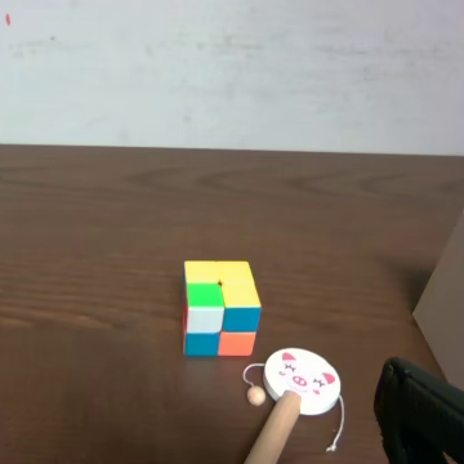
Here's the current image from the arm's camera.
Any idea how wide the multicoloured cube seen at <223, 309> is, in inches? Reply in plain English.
For the multicoloured cube seen at <223, 309>, the width is 2 in.
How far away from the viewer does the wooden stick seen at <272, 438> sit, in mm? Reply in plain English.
From where the picture was taken, the wooden stick seen at <272, 438> is about 243 mm away.
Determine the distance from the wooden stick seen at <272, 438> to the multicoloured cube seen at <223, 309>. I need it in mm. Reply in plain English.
The 3D distance between the wooden stick seen at <272, 438> and the multicoloured cube seen at <223, 309> comes to 82 mm.
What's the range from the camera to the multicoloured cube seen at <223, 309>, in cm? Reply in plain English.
From where the picture was taken, the multicoloured cube seen at <223, 309> is about 28 cm away.
